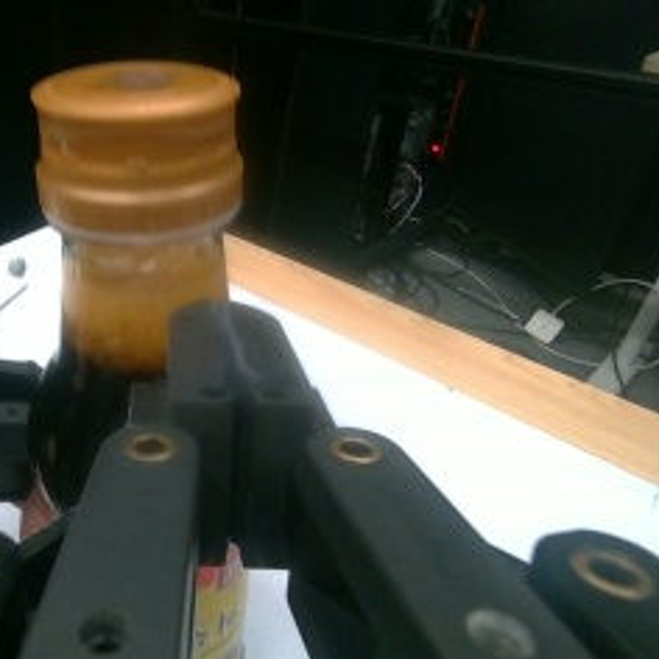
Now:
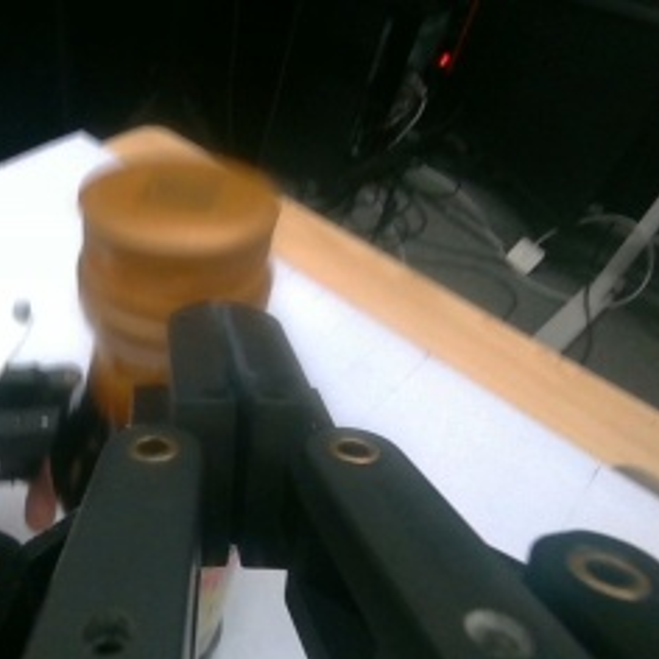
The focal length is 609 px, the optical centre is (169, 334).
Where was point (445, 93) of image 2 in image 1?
[440, 180]
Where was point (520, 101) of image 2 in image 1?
[514, 180]
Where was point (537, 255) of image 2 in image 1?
[556, 325]
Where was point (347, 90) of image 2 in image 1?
[344, 180]
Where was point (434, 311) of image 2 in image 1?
[452, 351]
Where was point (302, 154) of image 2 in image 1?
[308, 243]
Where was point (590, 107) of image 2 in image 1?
[584, 178]
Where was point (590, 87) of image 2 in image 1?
[580, 160]
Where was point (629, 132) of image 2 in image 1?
[627, 198]
